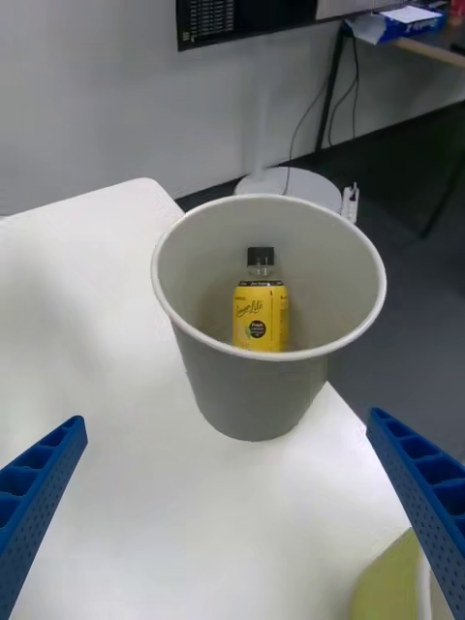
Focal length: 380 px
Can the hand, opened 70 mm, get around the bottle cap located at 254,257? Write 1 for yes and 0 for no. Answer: 1
